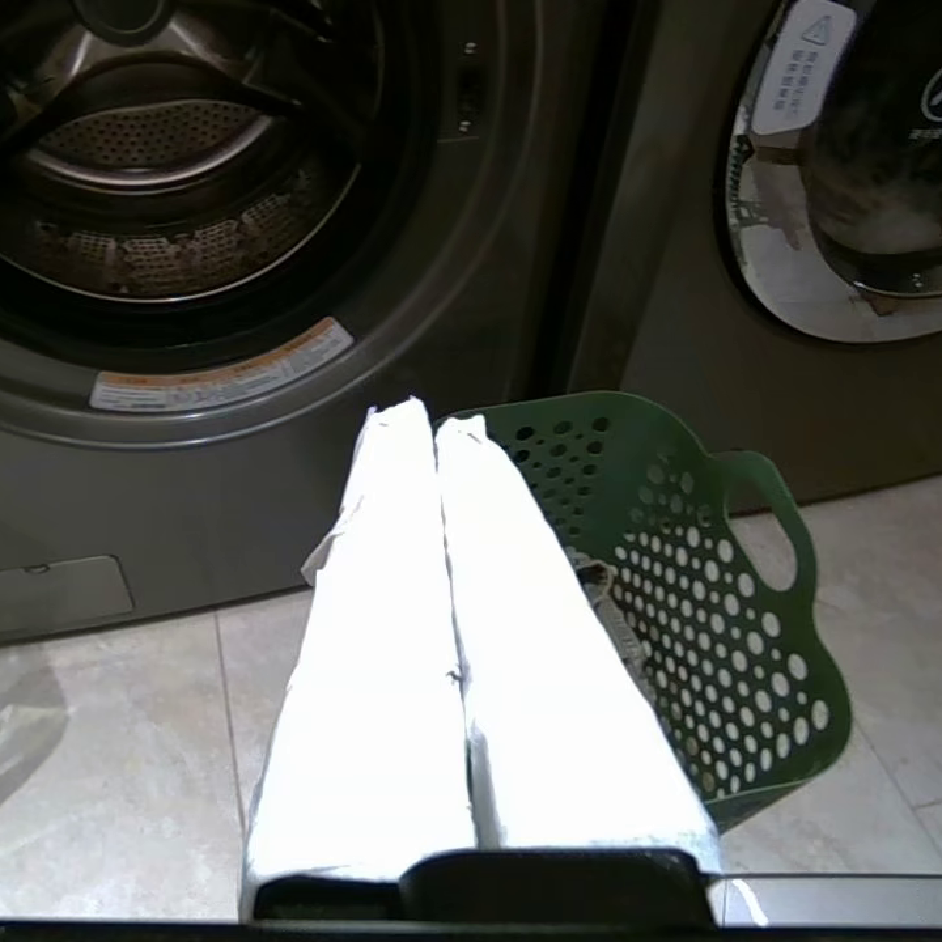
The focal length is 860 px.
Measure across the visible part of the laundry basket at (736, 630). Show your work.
True size ~ 38.3 cm
Endpoints: (588, 392), (823, 770)
Size in the image = sqrt((823 - 588)**2 + (770 - 392)**2) = 445 px
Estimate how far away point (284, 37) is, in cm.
109.5
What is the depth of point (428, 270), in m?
0.774
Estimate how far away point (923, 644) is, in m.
1.001
